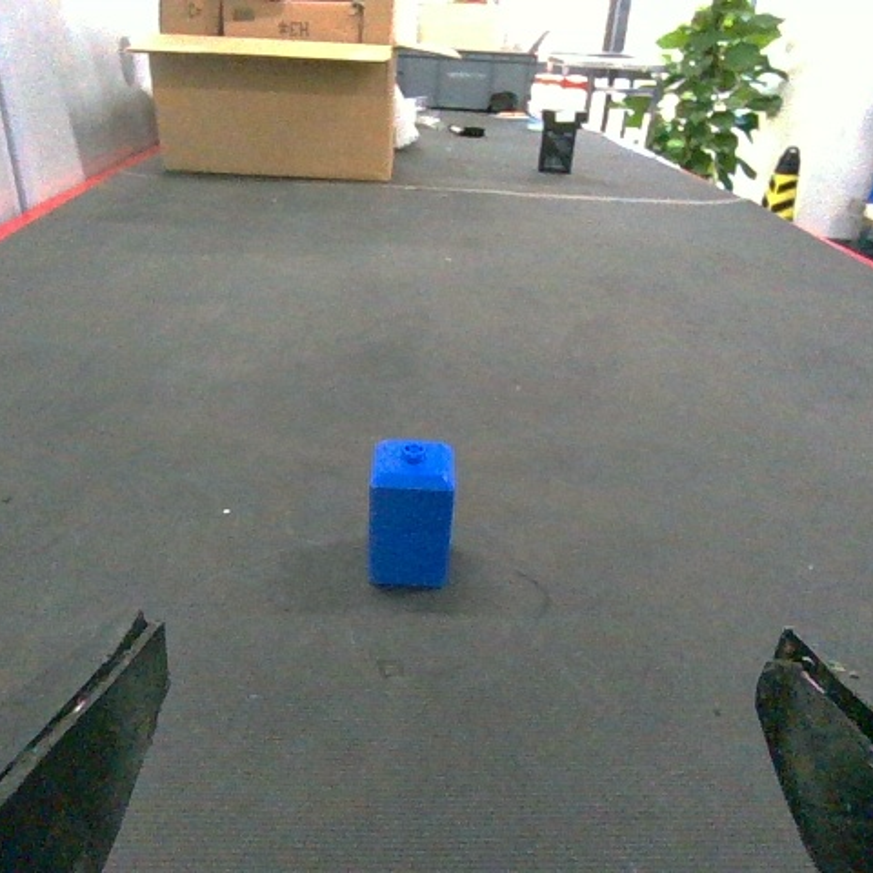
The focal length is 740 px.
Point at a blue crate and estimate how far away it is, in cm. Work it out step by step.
Location: (415, 473)
Edge pixels: (412, 441), (412, 586)
Apparent span = 586 − 441 = 145 px
Physical span ≈ 8.3 cm
Distance from the camera = focal length × physical span / apparent span = 740 × 8.3 / 145 = 42.4 cm
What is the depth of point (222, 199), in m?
1.27
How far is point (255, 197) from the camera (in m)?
1.30
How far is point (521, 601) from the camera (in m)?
0.41
